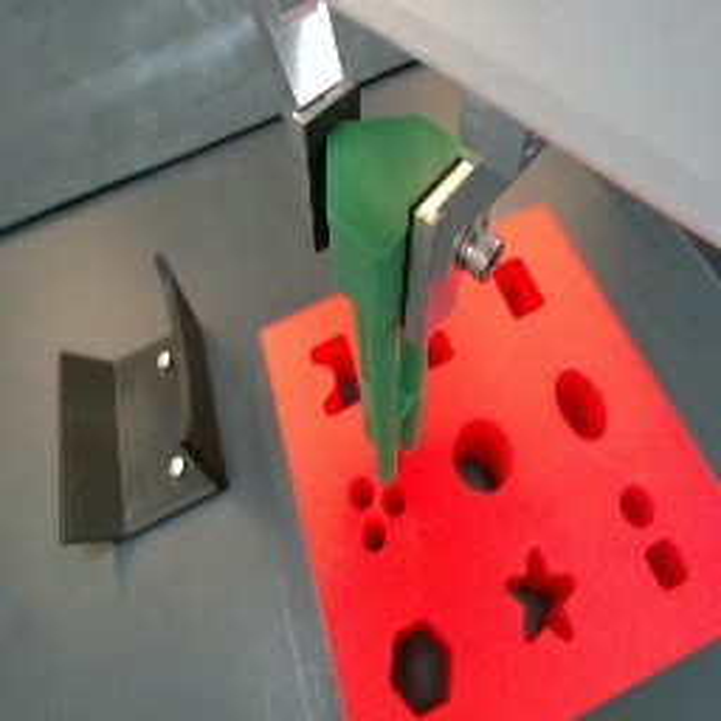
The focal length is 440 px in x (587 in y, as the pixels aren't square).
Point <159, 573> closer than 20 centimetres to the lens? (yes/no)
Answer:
No
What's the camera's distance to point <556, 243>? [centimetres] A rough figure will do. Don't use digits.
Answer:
Thirty-two centimetres
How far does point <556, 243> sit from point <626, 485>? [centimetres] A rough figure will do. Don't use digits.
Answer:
Fourteen centimetres
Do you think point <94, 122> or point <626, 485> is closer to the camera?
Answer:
Point <626, 485>
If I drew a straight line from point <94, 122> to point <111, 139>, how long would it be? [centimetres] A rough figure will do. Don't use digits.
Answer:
Two centimetres
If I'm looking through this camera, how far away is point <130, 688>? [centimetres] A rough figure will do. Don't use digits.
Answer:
Twenty-eight centimetres
